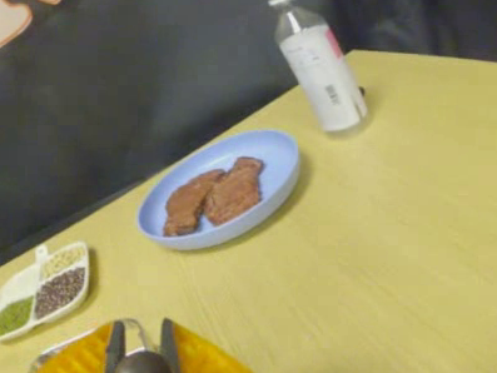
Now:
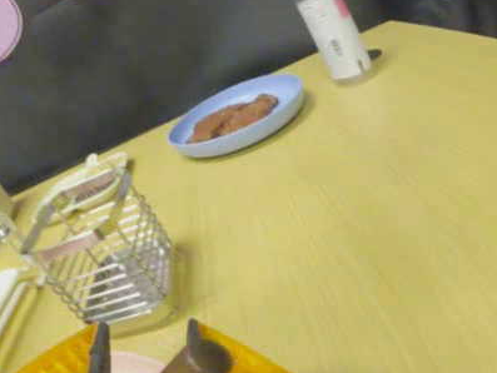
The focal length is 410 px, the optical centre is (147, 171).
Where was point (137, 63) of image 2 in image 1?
[74, 126]
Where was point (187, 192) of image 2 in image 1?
[183, 296]
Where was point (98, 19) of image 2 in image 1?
[25, 78]
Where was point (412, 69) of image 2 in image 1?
[411, 110]
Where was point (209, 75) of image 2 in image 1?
[160, 134]
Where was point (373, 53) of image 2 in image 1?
[363, 95]
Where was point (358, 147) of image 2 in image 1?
[404, 223]
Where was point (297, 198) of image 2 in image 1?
[356, 305]
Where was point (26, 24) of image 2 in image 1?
out of view
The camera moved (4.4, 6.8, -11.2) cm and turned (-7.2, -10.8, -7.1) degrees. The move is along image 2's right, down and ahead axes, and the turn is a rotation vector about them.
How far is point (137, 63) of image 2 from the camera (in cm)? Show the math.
Same point in image 1: (74, 126)
Lens distortion: too large to triangulate
Depth ≈ 81.6 cm
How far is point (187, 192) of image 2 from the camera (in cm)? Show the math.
Same point in image 1: (183, 296)
Lens distortion: too large to triangulate
Depth ≈ 44.1 cm
